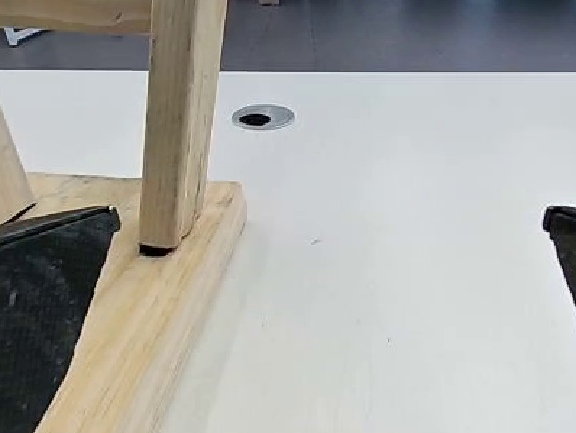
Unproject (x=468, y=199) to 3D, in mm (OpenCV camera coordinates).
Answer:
(123, -12, 289)

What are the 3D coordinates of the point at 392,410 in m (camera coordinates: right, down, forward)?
(0.041, 0.076, 0.173)

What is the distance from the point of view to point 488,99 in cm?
42.4

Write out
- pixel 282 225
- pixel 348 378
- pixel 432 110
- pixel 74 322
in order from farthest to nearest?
pixel 432 110 → pixel 282 225 → pixel 348 378 → pixel 74 322

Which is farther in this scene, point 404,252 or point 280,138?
point 280,138

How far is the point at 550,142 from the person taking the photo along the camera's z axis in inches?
13.69

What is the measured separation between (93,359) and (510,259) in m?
0.209

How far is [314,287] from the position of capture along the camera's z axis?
0.231 m

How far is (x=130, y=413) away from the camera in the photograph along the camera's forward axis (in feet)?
0.529

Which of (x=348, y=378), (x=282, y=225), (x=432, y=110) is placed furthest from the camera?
(x=432, y=110)

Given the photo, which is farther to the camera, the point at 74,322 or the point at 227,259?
the point at 227,259

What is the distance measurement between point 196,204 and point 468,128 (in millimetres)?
261

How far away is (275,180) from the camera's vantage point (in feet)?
1.056

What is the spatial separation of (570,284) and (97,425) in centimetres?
14.8

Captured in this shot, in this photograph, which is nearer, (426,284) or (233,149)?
(426,284)

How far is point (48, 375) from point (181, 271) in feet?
0.428

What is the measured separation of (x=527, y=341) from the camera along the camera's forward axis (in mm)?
194

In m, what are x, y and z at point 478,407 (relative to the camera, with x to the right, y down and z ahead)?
(0.075, 0.075, 0.171)

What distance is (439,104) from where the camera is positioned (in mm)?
416

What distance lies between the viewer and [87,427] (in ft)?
0.507

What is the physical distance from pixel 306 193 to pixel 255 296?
0.100m

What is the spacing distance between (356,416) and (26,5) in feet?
0.737

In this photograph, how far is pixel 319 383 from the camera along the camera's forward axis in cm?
18.6
